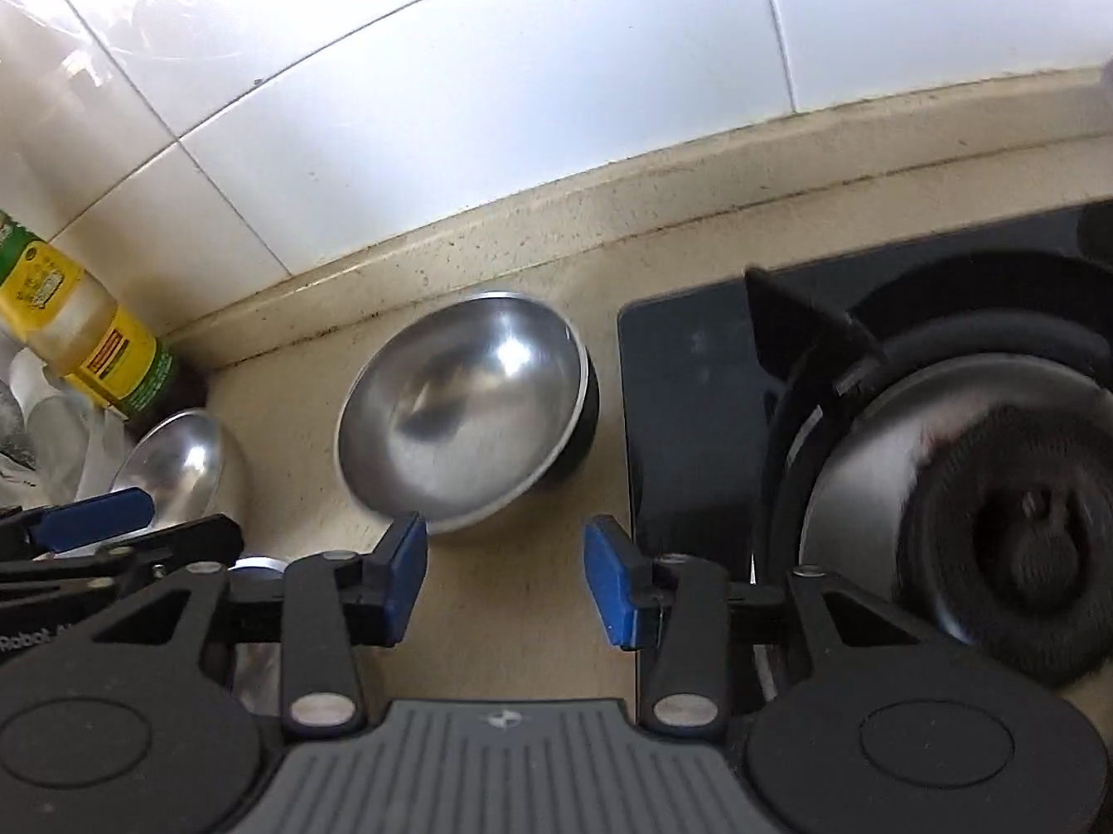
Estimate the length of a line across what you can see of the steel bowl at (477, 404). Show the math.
True size ≈ 11.7 cm
Opposite edges: (340, 477), (585, 348)
Apparent size = sqrt((585 - 340)^2 + (477 - 348)^2) = 277 px
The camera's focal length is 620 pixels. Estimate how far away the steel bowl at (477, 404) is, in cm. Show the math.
Distance from the camera = focal length * true size / apparent size = 620 * 11.7 / 277 = 26.2 cm
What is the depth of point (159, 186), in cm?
34.0
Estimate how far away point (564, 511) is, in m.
0.261
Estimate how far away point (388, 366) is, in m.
0.287
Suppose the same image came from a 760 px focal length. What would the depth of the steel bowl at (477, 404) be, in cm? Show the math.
Distance from the camera = focal length * true size / apparent size = 760 * 11.7 / 277 = 32.1 cm
